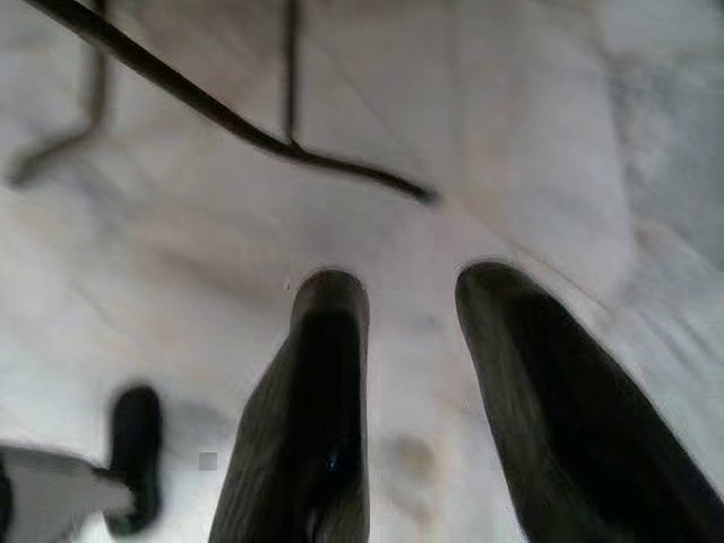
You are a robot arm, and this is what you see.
please estimate depth for point (88, 189) Answer: 26.6 inches
Give an estimate of the distance between point (482, 127) and point (88, 189). Answer: 25.3 inches
Judging by depth only, is point (417, 367) nearer to the viewer than point (482, 127)? Return a boolean. Answer: true
Along the viewing direction, how far away is point (444, 188)? Answer: 29.0 inches
How far is point (501, 27) from me, looking through this camera? Answer: 32.5 inches
Checking: how far is point (473, 347) from my camera right now? Answer: 3.7 inches
Check whether the distance from the camera to point (649, 320) exceeds 40 inches. Return a boolean. Answer: false
Compute the norm of the vector from point (417, 367) to point (501, 27). Answer: 24.9 inches
